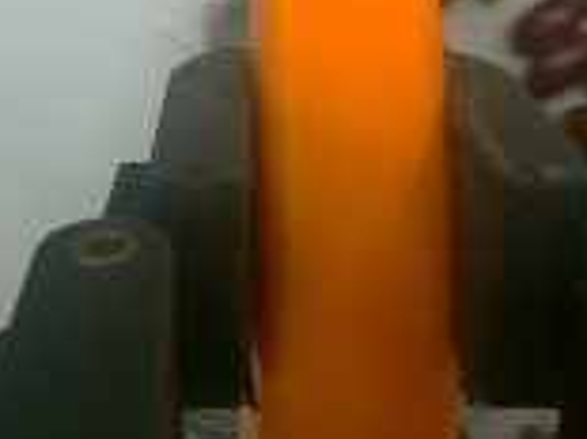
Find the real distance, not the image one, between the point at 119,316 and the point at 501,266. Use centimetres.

3.6

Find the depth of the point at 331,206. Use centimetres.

8.6

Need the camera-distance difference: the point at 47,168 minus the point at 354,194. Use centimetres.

8.0

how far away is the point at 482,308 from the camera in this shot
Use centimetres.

8.0

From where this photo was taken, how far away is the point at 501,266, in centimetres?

7.8

